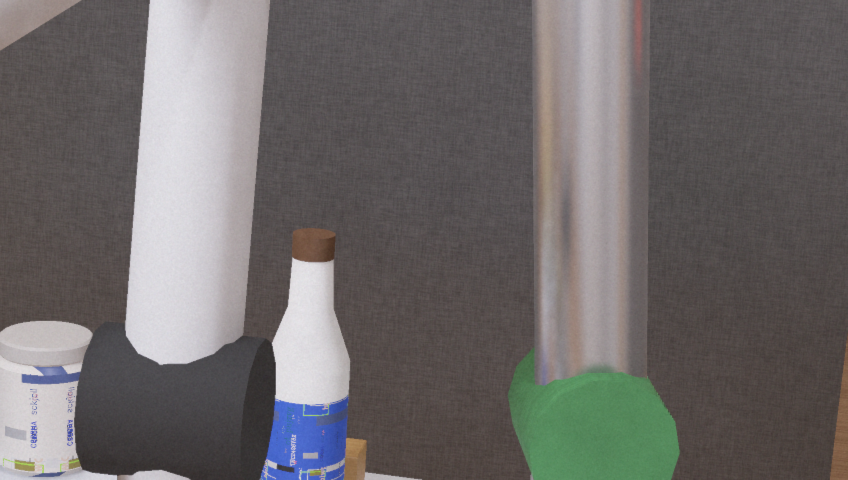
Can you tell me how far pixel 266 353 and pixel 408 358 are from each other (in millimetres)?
785

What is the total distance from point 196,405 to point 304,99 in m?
0.813

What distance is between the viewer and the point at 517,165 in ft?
5.980

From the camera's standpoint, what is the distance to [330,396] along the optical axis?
135.7cm

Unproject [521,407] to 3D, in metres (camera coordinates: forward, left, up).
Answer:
(1.317, -0.067, -0.114)

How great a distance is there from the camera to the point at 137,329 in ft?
3.559

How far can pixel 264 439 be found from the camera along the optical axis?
112.8cm

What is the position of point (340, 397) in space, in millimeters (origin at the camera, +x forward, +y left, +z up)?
(1365, 59, -112)

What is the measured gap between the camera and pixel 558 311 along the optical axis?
50.00 inches

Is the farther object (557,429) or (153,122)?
(557,429)

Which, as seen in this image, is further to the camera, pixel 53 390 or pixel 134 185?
pixel 134 185

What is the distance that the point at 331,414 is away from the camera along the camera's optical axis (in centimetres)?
136.2

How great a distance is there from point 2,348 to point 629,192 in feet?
1.721

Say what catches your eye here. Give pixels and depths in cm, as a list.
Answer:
- bottle [309,370]: 134.7 cm

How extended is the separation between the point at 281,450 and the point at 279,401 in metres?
0.036

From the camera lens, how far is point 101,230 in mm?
1921

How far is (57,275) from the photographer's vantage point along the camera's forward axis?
1942 mm

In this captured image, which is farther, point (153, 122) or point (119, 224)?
point (119, 224)
